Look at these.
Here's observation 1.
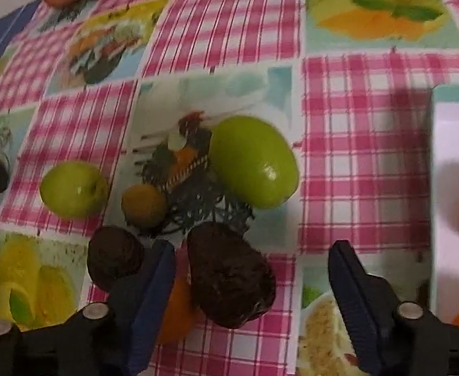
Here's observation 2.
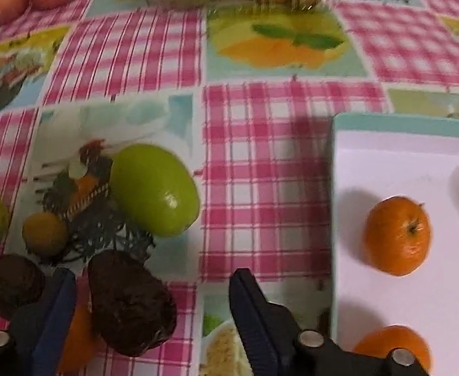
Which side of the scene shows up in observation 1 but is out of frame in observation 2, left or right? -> left
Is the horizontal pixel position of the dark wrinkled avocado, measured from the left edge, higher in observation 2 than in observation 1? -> no
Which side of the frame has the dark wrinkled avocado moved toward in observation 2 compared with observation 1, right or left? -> left
